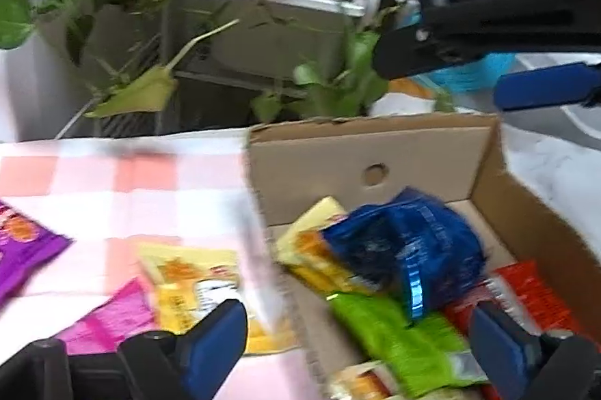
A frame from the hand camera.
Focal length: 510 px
Operator: If something is placed just right of the blue foil packet near x=413, y=246 in the picture, is it on the side of the blue foil packet near x=413, y=246 that faces the yellow waffle packet near x=303, y=252?
Robot: no
Operator: Put a dot at the midpoint of the blue foil packet near x=413, y=246 and the yellow waffle packet near x=303, y=252: is the blue foil packet near x=413, y=246 to the dot's right or left?
Robot: right
